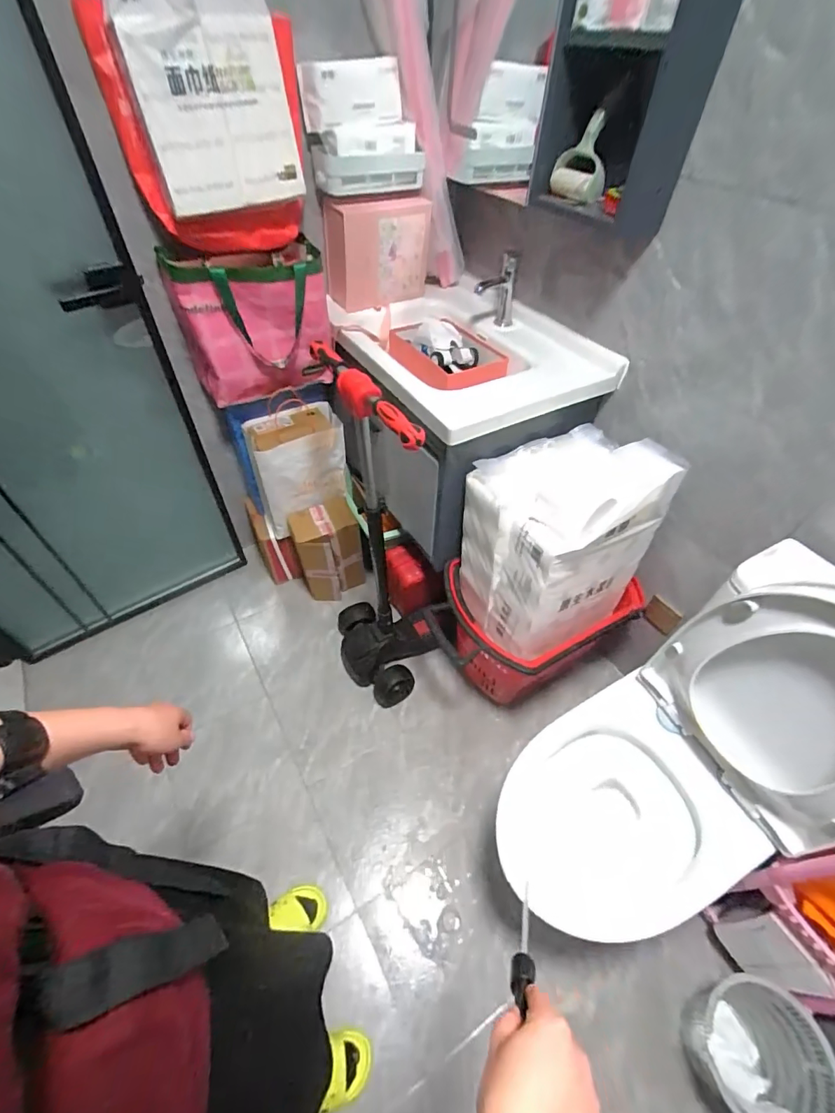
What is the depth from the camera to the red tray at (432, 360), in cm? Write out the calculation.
Edge pixels: (394, 328), (490, 381)
Physical span parallel to the image plane ≈ 27.9 cm
Apparent span = √((490 − 394)² + (381 − 328)²) = 110 px
Focal length ≈ 460 px
Distance = focal length × physical span ÷ apparent span = 460 × 27.9 ÷ 110 = 116.7 cm
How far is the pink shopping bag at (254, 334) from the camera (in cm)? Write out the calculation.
Edge pixels: (172, 311), (328, 311)
Physical span parallel to the image plane ≈ 38.8 cm
Apparent span = 328 − 172 = 156 px
Distance = focal length × physical span ÷ apparent span = 460 × 38.8 ÷ 156 = 114.4 cm
